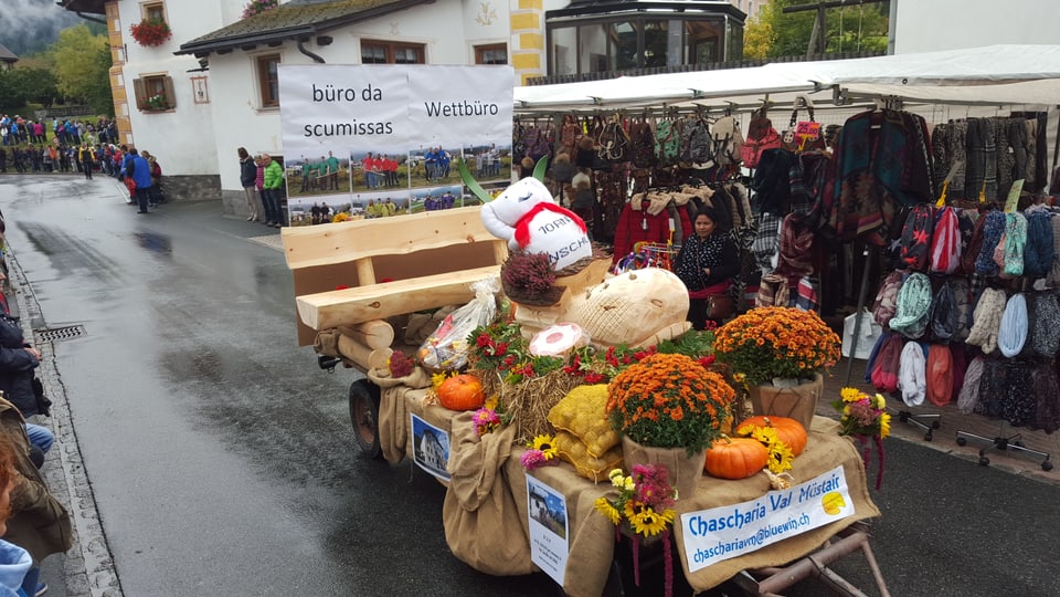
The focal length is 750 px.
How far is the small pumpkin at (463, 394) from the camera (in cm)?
437.1
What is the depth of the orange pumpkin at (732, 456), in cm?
334.8
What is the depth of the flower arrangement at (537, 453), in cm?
361.9
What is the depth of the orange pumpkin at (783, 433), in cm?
355.5
